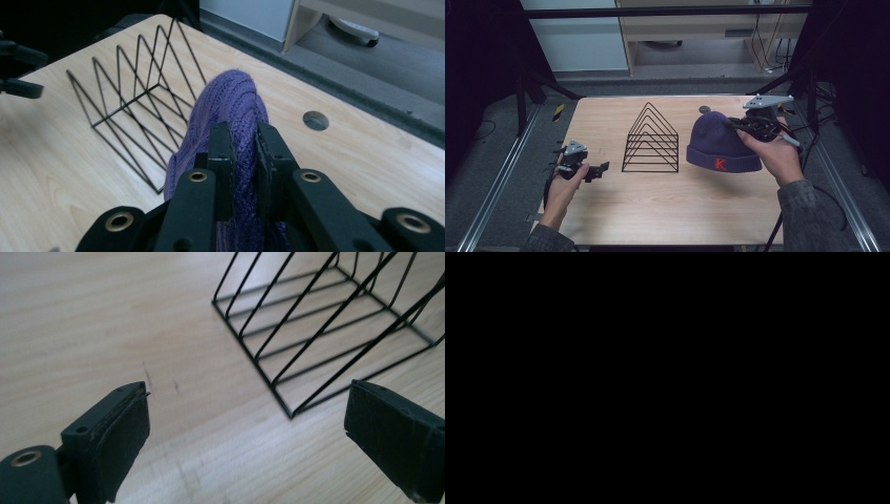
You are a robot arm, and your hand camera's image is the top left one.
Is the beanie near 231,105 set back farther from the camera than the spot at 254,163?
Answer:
yes
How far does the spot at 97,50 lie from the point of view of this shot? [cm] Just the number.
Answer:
56.4
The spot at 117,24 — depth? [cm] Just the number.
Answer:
160.5
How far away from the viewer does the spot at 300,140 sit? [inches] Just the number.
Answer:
15.9
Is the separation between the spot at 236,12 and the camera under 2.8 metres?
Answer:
yes
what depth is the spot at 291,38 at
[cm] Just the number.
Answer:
151.2
